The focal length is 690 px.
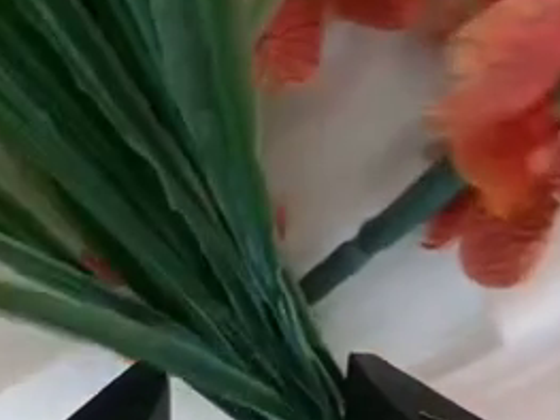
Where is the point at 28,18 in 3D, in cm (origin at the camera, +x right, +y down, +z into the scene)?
(-3.4, -2.5, 9.1)

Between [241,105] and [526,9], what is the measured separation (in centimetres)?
4.0

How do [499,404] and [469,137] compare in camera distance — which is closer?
[469,137]

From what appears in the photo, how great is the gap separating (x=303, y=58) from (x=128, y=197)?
0.032 m

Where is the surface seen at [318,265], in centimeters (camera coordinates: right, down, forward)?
(0.6, 1.0, 11.9)

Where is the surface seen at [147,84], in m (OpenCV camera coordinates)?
(-0.018, -0.017, 0.094)

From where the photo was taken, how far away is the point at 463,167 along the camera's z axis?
0.102m

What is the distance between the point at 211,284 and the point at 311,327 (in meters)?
0.020

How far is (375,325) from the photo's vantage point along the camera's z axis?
12.7 cm

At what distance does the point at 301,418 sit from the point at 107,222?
0.046 meters

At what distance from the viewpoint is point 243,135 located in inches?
3.86

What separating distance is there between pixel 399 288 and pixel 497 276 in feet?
0.072

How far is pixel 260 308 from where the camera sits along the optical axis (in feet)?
0.351

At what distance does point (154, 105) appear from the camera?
0.096 metres

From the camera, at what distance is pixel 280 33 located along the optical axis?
0.099 meters

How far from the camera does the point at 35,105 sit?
0.094 metres

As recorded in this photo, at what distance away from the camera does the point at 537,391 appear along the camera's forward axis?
0.142 m

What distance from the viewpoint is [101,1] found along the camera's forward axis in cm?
9.1

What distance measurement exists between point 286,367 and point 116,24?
0.059 metres

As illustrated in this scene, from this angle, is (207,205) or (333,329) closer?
(207,205)

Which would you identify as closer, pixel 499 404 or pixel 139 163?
pixel 139 163
